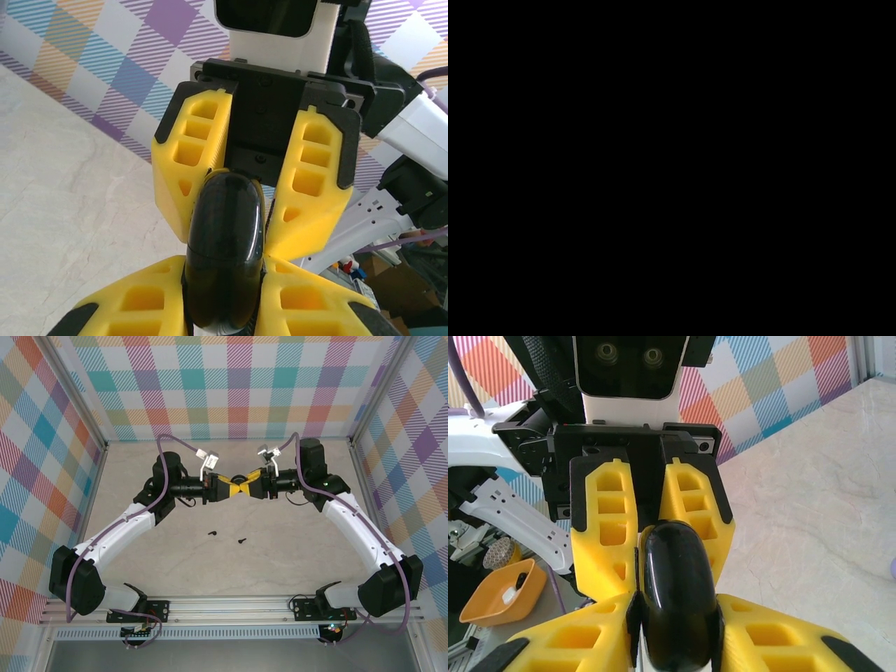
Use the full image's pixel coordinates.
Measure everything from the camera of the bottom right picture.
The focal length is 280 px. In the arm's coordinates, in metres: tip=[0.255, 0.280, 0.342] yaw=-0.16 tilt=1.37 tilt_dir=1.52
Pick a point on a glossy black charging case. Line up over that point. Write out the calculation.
Glossy black charging case: pixel (675, 570)
Where the gripper would land: (673, 608)
Offset right in the image: about 0.011 m
Offset up in the image: about -0.002 m
Image right, in the arm's axes = (cos(yaw), sin(yaw)) = (cos(-0.16), sin(-0.16)) = (0.987, -0.159)
Image up, in the arm's axes = (-sin(yaw), cos(yaw)) = (0.159, 0.987)
Move = offset right * image right + offset up * image up = 0.011 * (0.987, -0.159) + (-0.002) * (0.159, 0.987) = (0.011, -0.004) m
New position = tip + move = (0.255, 0.280) + (0.011, -0.004) = (0.266, 0.276) m
Length of the move = sqrt(0.011^2 + (-0.004)^2) = 0.012 m
Lined up already (within 0.02 m)? 0.012 < 0.02, so yes
